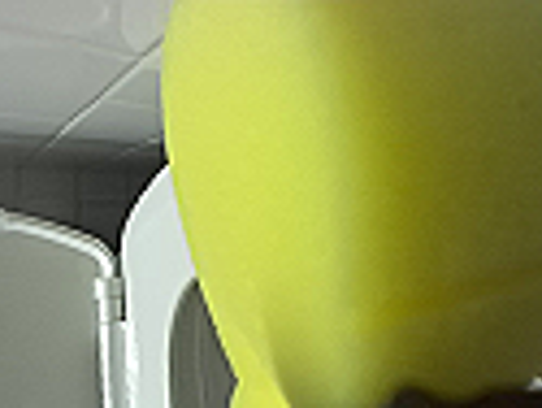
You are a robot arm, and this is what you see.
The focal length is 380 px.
### I'd like the distance from the camera to point [175, 319]. Answer in centimeters. Just the number.
30.5

### does point [93, 32] sit further than 10cm away from the lens
Yes

### What's the depth of point [106, 184] in this frame? Answer in centimeters. Just the number.
65.5

### Point [175, 319] and point [106, 345]: distance? Answer in centimeters. Just the number.
9.5

### How far off is point [28, 167] from whoever took this picture? Answer in centimeters. Just the number.
57.1

### What's the as-the-crow-flies distance from point [28, 167] to point [93, 32]? Answer in centimeters. Just the number.
47.0

### Estimate the camera's range to point [162, 332]. Answer in centimeters. Just the number.
31.0

